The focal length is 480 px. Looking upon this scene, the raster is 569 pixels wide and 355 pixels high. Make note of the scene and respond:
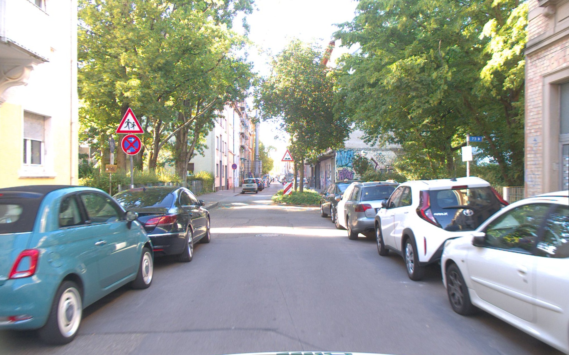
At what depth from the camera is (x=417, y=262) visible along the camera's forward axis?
720 centimetres

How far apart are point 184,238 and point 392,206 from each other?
13.1ft

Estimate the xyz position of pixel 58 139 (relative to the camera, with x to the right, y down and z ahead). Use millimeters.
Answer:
(-6509, -948, 13527)

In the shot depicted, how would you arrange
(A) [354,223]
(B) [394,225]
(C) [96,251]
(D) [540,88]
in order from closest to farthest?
1. (C) [96,251]
2. (B) [394,225]
3. (D) [540,88]
4. (A) [354,223]

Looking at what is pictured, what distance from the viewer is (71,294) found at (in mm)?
4710

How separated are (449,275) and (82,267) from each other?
4.38 m

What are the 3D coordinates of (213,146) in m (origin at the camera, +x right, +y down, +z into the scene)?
(-7.61, -2.70, 48.34)

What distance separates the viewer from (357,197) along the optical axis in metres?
12.4

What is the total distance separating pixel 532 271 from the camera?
420 centimetres

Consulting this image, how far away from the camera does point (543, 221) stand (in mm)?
4244

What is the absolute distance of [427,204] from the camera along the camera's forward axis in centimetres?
740

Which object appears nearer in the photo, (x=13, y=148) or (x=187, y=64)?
(x=13, y=148)

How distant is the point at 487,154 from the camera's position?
16925mm

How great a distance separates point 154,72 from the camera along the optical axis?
18675 millimetres

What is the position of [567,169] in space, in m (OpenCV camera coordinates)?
(5.82, -0.10, 10.03)

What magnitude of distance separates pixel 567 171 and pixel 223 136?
161ft

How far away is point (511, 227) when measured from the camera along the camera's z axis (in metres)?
4.69

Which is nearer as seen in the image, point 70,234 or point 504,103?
point 70,234

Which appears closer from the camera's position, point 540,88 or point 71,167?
point 540,88

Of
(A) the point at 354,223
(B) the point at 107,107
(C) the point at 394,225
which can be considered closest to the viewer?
(C) the point at 394,225

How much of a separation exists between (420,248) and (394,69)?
310 inches

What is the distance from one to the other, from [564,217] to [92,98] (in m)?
16.2

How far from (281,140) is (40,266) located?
29.8 meters
